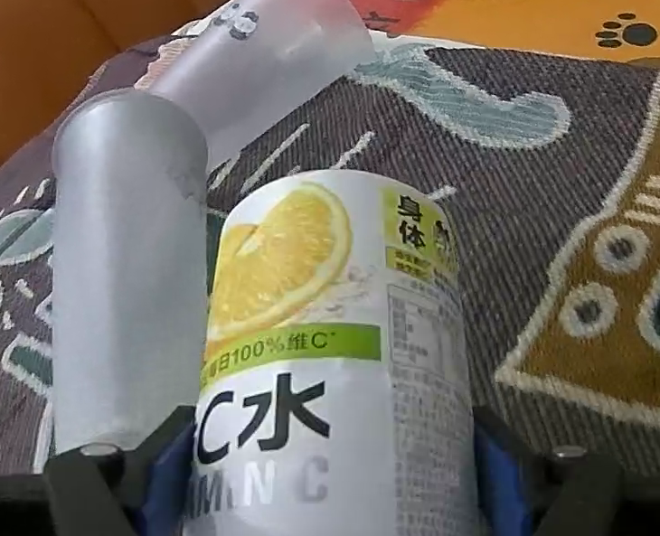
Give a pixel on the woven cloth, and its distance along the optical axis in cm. (616, 218), 25.0 centimetres
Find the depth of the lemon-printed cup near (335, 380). approx. 11.9 centimetres
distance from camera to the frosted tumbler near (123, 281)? approx. 24.7 centimetres
